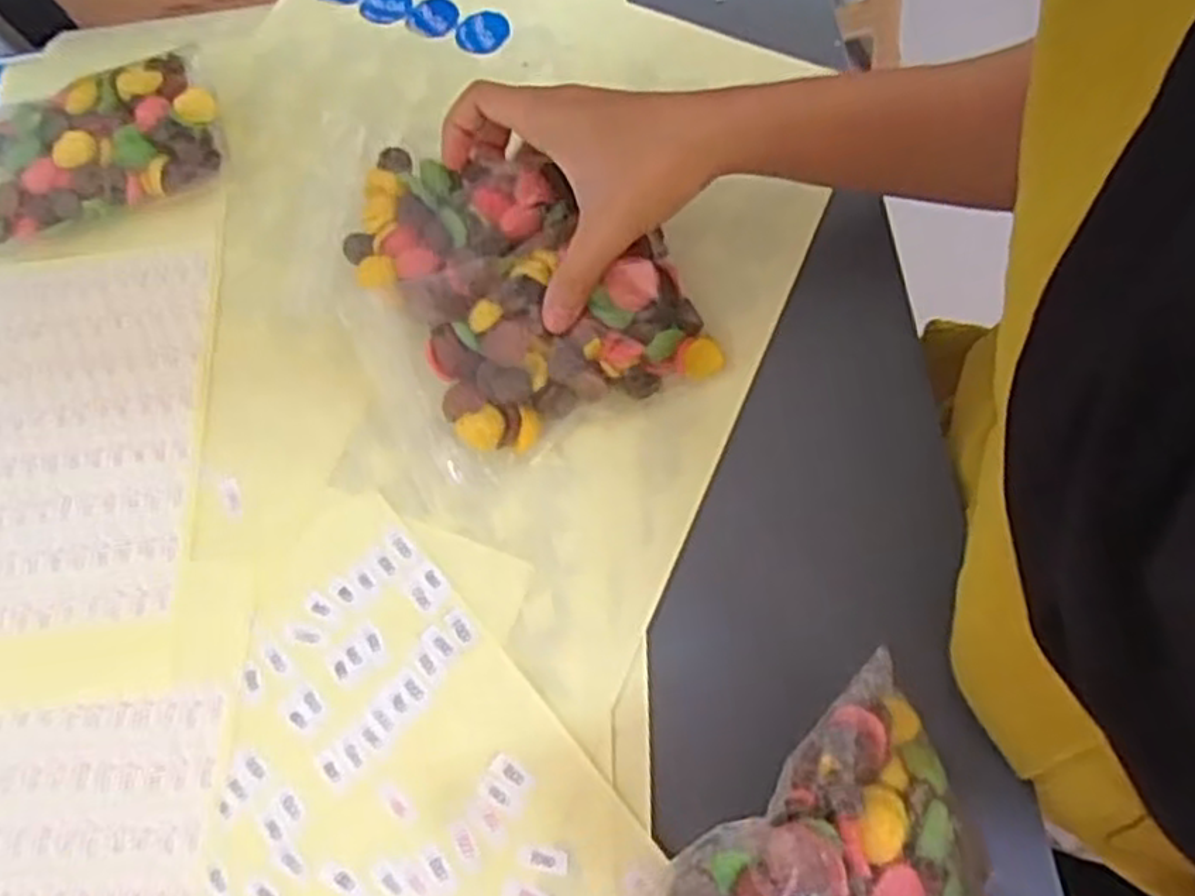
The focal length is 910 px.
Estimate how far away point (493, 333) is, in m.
0.386
